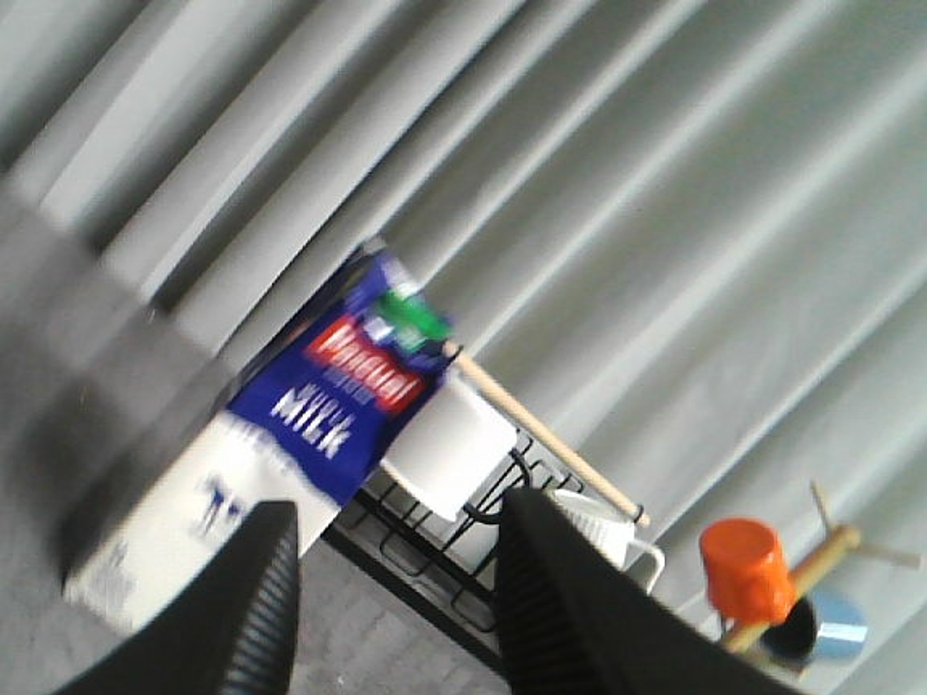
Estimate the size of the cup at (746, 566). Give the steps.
Physical size ≈ 9.5 cm
Opposite edges: (738, 518), (756, 623)
Apparent size = √((756 − 738)² + (623 − 518)²) = 107 px
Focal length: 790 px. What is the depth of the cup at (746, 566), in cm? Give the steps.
Distance = focal length × physical size / apparent size = 790 × 9.5 / 107 = 70.1 cm
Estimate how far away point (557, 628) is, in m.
0.083
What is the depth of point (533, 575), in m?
0.093
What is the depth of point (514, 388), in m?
0.838
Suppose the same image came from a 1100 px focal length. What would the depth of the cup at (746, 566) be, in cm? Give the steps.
Distance = focal length × physical size / apparent size = 1100 × 9.5 / 107 = 97.7 cm
